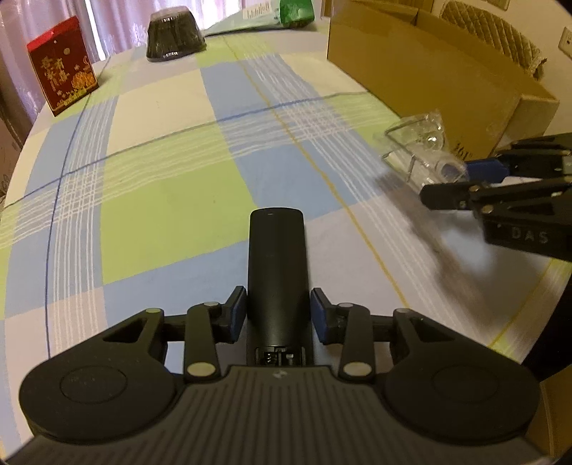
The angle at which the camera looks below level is 59°.
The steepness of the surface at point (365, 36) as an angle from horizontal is 88°.
